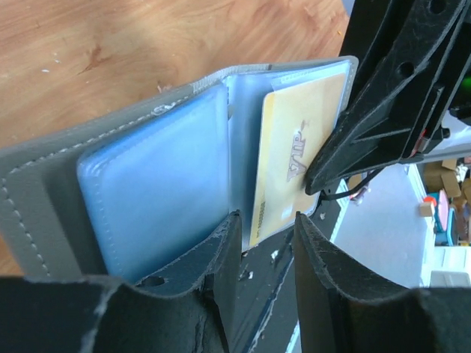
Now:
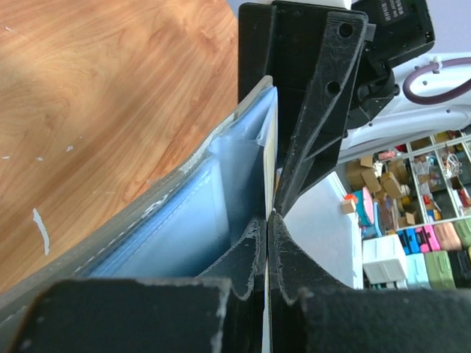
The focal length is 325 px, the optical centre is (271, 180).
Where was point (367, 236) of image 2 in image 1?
[436, 243]
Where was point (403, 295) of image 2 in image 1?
on the gripper
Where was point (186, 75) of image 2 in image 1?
[284, 52]
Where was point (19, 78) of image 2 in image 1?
[140, 43]
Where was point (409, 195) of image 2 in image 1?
out of view
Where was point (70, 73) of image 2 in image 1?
[182, 42]
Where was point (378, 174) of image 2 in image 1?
[460, 179]
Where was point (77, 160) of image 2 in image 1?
hidden
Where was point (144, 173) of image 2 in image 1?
hidden
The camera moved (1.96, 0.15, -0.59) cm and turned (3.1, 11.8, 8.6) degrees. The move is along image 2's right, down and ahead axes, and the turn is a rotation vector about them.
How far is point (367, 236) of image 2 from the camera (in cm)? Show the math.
In image 1: (436, 243)
Lens distortion: small
Corrected for the turn = (436, 243) rotated by (-3.1, -11.8, -8.6) degrees = (368, 237)
Parallax in x = 368 − 367 = 1 px, too small to triangulate
Depth ≈ 405.2 cm
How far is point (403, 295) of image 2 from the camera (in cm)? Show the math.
In image 1: it moves with the camera, so can't triangulate
Depth ≈ 3.4 cm
